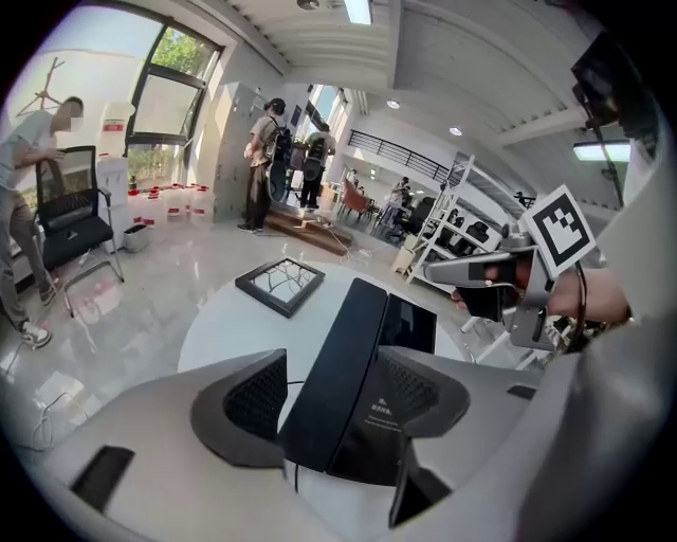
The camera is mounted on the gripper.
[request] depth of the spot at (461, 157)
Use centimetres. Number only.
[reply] 475.2
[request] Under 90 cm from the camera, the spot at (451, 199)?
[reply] no
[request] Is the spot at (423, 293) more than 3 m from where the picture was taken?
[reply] no
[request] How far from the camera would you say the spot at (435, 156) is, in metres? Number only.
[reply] 5.018
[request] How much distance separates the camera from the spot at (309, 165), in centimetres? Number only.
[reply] 266.4
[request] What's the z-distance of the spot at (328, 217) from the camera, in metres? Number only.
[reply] 3.018
